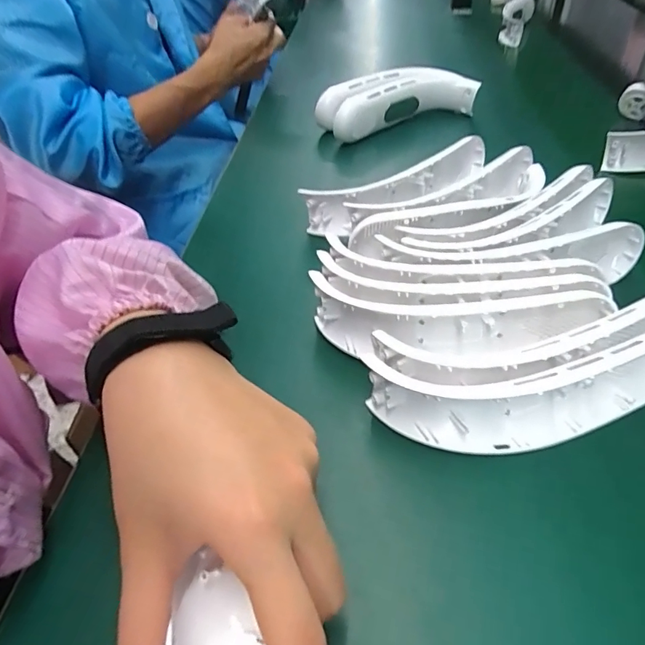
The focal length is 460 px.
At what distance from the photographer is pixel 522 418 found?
0.849 feet

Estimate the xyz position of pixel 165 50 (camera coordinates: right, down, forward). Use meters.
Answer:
(-0.263, -0.462, 0.786)

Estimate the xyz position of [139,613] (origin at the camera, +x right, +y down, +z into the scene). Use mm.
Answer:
(-63, 102, 168)

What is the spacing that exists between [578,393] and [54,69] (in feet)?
2.208

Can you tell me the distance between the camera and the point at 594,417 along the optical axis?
10.31 inches

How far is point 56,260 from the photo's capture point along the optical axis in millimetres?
245

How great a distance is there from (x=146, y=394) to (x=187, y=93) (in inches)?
22.32

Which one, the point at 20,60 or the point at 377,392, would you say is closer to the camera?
the point at 377,392

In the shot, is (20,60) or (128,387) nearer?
(128,387)

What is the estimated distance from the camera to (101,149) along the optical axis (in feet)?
1.994

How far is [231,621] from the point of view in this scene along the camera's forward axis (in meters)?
0.185

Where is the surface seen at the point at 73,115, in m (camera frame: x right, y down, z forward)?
(-0.310, -0.260, 0.592)

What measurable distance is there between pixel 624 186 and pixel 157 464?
0.548 metres

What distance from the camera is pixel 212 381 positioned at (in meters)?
0.201

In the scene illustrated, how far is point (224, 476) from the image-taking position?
0.549ft

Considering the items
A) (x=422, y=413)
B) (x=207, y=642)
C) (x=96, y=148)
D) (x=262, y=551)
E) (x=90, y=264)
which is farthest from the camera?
(x=96, y=148)

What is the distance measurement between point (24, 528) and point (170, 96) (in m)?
0.579

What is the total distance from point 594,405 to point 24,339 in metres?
0.320

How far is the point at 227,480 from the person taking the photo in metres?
0.166

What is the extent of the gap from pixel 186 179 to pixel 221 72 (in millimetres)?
211

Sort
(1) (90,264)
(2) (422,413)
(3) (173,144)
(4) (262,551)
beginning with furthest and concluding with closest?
(3) (173,144), (2) (422,413), (1) (90,264), (4) (262,551)

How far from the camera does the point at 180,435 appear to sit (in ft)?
0.581

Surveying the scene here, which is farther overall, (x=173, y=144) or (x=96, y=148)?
(x=173, y=144)
